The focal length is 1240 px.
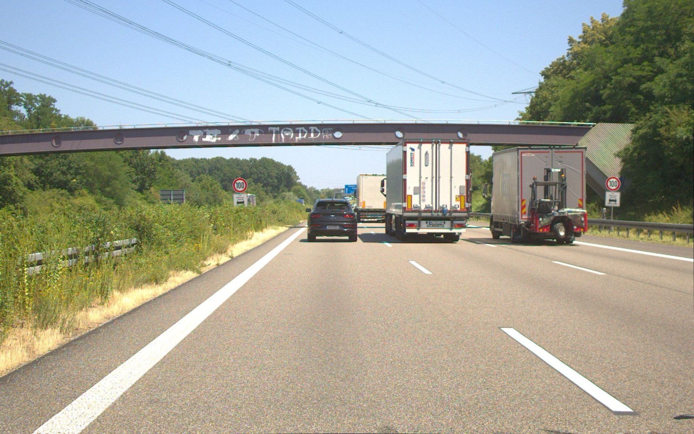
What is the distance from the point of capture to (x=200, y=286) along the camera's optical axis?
72.2 feet

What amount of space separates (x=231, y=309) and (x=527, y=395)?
27.3 feet

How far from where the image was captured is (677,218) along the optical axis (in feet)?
187

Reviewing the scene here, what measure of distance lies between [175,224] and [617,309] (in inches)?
533

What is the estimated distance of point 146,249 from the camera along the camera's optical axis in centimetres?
2623

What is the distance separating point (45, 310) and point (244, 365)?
11.8ft

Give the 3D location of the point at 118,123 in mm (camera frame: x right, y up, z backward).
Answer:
(-14595, 5681, -79826)

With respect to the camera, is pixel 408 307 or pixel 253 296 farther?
pixel 253 296

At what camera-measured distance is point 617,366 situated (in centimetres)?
1144

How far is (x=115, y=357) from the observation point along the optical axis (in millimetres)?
12084

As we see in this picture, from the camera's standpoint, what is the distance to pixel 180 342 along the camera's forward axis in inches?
527

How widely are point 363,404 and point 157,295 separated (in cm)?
1073

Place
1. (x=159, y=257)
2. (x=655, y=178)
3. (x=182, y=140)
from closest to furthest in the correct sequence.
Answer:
(x=159, y=257)
(x=655, y=178)
(x=182, y=140)

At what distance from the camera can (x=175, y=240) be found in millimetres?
28790

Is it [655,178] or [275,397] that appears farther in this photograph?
[655,178]

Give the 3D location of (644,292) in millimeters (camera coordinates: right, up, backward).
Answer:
(5123, -1350, -21150)

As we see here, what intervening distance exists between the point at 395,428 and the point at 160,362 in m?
3.99

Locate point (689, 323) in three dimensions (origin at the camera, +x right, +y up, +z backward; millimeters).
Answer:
(4365, -1396, -15664)

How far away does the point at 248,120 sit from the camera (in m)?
79.9

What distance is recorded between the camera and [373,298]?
19.5 metres

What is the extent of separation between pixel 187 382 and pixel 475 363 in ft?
9.38

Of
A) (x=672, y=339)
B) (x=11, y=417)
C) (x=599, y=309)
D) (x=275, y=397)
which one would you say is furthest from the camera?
(x=599, y=309)
